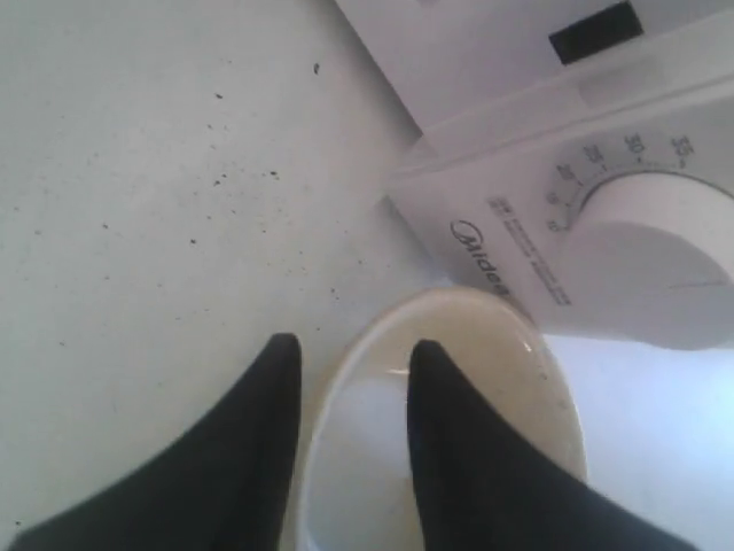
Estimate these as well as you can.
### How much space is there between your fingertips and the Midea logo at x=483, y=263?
87 millimeters.

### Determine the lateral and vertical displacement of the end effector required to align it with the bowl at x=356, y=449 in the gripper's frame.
Left by 2 millimeters, then down by 64 millimeters.

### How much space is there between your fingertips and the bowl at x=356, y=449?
90 millimeters.

